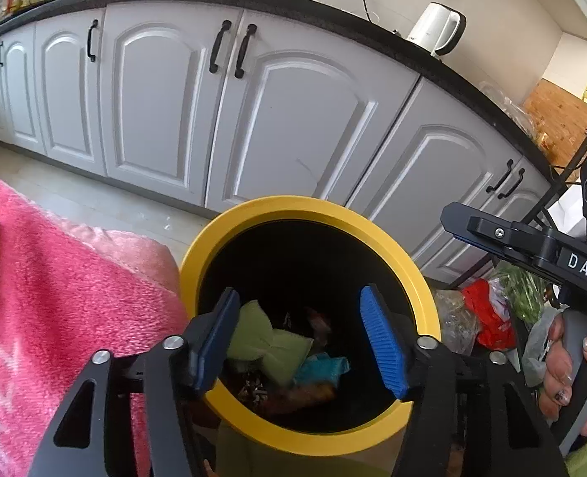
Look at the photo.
Prompt: Point to the teal scrap. Not visible? Then just say can't see it.
Response: (324, 367)

